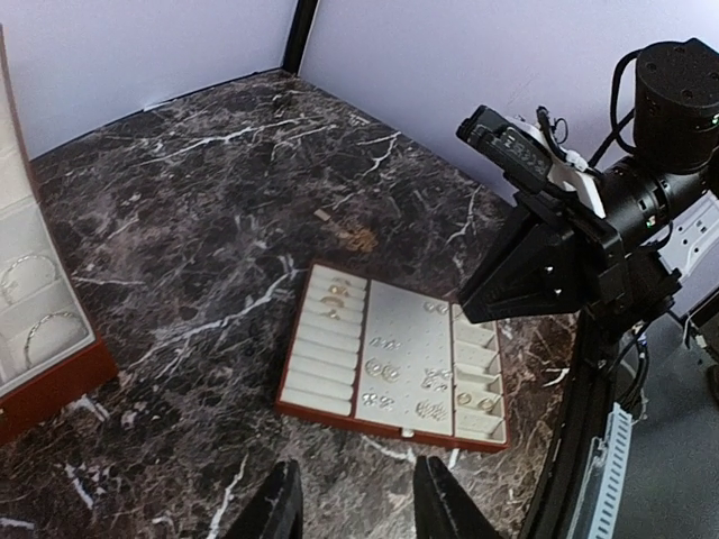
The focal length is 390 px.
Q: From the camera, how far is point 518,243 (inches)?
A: It's roughly 9.1 inches from the lens.
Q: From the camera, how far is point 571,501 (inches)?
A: It's roughly 11.9 inches from the lens.
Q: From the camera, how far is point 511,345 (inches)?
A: It's roughly 16.4 inches from the lens.
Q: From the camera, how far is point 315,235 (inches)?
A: It's roughly 17.2 inches from the lens.
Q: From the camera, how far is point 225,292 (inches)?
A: It's roughly 14.0 inches from the lens.
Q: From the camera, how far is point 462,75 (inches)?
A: It's roughly 24.3 inches from the lens.
